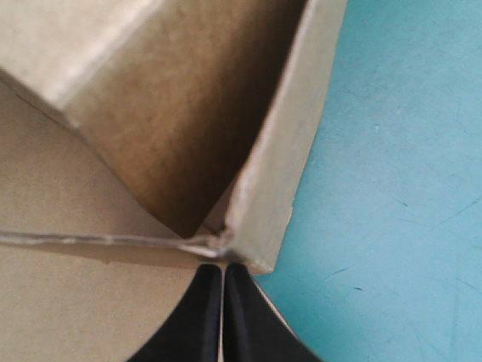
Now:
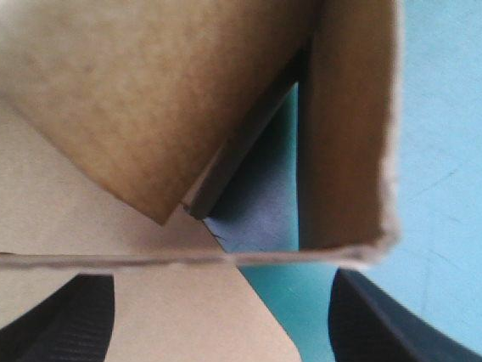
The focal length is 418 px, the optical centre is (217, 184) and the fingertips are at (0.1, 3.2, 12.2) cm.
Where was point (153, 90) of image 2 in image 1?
[194, 129]
